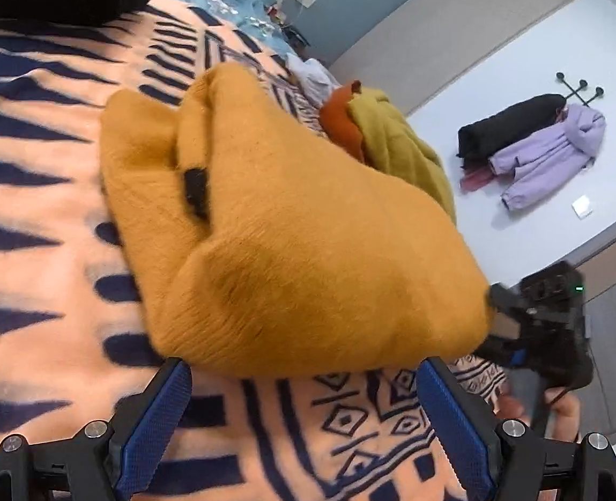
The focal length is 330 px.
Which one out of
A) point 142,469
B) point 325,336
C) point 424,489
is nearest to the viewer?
point 142,469

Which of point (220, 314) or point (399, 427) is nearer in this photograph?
point (220, 314)

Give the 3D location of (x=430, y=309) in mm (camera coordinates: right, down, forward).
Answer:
(71, 33, 180)

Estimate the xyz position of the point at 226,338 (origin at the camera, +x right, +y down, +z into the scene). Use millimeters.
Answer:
(-29, 31, 113)

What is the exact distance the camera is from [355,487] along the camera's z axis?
0.521ft

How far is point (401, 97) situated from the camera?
1.910 m

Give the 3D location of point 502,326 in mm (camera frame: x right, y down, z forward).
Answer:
(189, 70, 274)

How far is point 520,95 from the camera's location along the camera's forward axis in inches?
53.87

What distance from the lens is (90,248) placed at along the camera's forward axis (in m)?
0.131

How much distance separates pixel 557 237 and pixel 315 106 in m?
1.364

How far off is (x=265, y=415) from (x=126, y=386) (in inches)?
2.82

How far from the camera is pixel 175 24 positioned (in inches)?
12.38

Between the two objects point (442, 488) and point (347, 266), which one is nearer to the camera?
point (347, 266)

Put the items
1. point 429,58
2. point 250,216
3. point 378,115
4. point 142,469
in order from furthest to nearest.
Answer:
point 429,58 → point 378,115 → point 250,216 → point 142,469

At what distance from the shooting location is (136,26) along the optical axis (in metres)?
0.262

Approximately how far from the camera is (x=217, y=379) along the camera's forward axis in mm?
145

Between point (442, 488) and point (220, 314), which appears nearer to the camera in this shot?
point (220, 314)

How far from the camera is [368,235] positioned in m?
0.151

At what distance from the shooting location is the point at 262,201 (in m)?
0.111

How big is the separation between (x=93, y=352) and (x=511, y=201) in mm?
1569

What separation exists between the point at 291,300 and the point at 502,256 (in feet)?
5.200

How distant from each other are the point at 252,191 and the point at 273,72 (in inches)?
16.10

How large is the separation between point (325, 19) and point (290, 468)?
2593 millimetres
